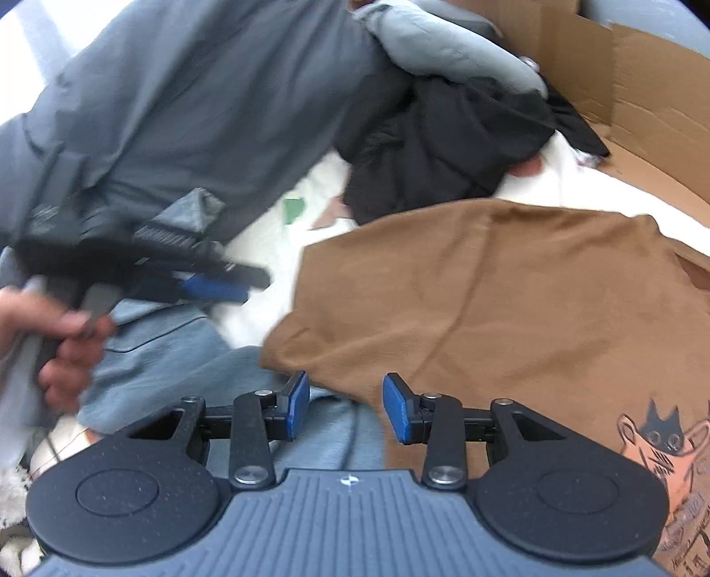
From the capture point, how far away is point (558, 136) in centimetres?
31.4

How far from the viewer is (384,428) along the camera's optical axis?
21.0cm

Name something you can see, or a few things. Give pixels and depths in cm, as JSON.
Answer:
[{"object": "brown shirt", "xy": [510, 302], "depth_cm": 25.7}, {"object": "black garment", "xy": [444, 142], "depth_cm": 31.2}]

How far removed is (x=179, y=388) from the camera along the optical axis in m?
0.24

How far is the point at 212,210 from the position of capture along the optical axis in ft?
1.32

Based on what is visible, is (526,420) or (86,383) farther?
(86,383)

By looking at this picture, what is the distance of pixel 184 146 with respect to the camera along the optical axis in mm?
358

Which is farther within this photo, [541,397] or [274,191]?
[274,191]

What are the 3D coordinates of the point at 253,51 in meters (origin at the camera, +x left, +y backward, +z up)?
(0.132, -0.326, 0.328)

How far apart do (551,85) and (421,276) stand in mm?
455

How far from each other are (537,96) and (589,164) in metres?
0.15

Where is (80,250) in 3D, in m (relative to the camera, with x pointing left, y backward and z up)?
(0.160, -0.142, 0.031)

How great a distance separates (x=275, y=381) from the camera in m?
0.26

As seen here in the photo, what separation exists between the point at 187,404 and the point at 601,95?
2.147 ft

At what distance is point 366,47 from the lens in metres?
0.36

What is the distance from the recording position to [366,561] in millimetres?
37

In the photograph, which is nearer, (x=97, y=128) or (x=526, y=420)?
(x=526, y=420)

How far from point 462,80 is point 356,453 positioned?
41.5 cm
